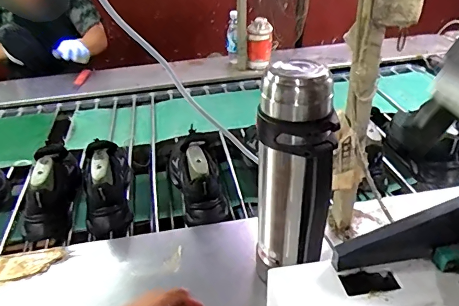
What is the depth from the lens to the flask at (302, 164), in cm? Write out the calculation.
Edges: (297, 59), (299, 264)
True span parallel to the image plane ≈ 32.5 cm
Span in the image = √((299 - 297)² + (264 - 59)²) = 205 px
Focal length ≈ 410 px
Distance = focal length × true span / span in the image = 410 × 32.5 / 205 = 65.0 cm
